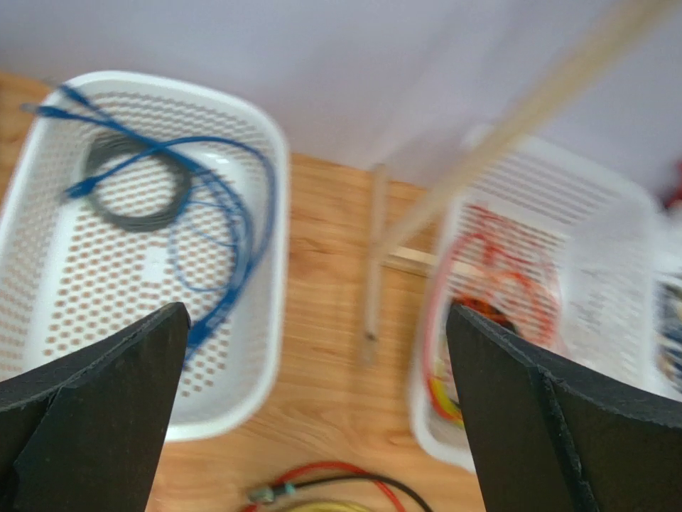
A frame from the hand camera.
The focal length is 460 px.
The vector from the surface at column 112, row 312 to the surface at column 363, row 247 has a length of 30.1 cm.
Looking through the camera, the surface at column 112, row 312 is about 44.5 cm away.
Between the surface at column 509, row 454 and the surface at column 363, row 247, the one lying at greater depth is the surface at column 363, row 247.
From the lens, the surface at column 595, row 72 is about 29.5 cm away.
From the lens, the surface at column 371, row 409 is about 50.6 cm away.
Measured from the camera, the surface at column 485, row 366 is 11.6 cm away.
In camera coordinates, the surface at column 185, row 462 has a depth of 41.9 cm.
